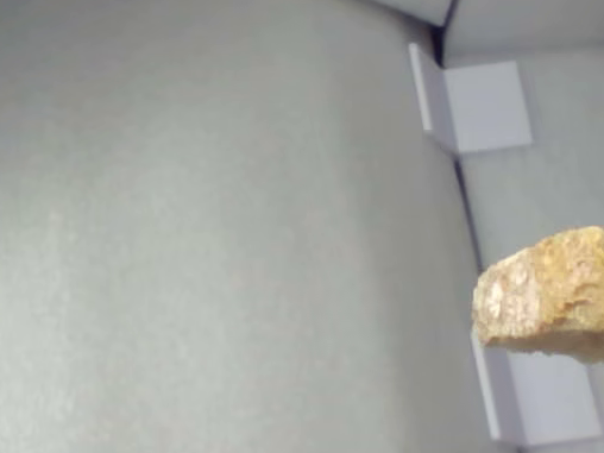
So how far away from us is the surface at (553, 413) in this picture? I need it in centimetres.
64.9

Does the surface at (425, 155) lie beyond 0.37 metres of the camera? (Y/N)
Y

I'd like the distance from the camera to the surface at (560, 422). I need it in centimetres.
64.7

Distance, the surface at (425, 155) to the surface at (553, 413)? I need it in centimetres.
22.2

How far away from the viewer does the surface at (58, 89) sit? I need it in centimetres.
55.9

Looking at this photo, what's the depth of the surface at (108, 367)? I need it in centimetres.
49.9

